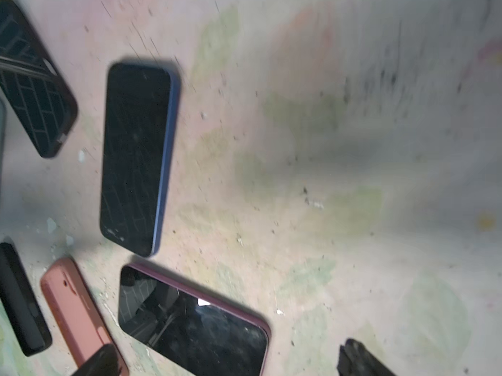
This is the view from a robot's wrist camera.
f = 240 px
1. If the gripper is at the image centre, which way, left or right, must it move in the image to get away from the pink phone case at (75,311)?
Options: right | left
right
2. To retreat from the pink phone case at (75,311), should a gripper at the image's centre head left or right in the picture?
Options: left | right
right
